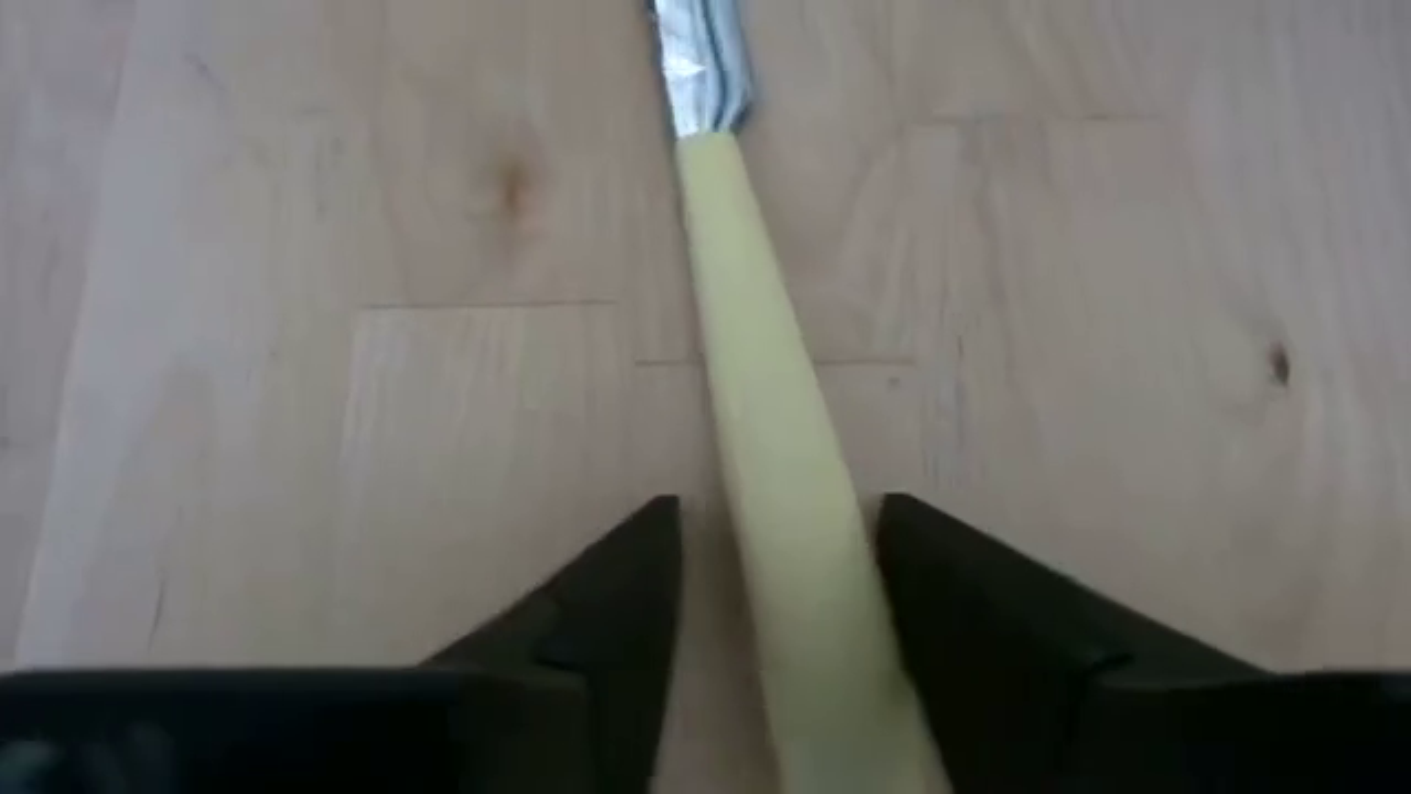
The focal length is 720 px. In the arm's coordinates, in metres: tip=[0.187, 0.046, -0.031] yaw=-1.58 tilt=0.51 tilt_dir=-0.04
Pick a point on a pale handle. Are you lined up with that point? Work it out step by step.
Pale handle: at (845, 726)
Spot straight below the gripper: (777, 522)
Gap right in the image: about 0.006 m
Gap up in the image: about -0.025 m
Image right, in the arm's axes = (cos(yaw), sin(yaw)) = (cos(-1.58), sin(-1.58)) = (-0.009, -1.000)
Image up, in the arm's axes = (-sin(yaw), cos(yaw)) = (1.000, -0.009)
Move = gap right * image right + gap up * image up = 0.006 * (-0.009, -1.000) + (-0.025) * (1.000, -0.009) = (-0.025, -0.006) m
Target = tip + move = (0.187, 0.046) + (-0.025, -0.006) = (0.162, 0.040) m
Length of the move = sqrt((-0.025)^2 + (-0.006)^2) = 0.026 m
Lined up (within 0.02 m)? 0.026 >= 0.02, so no
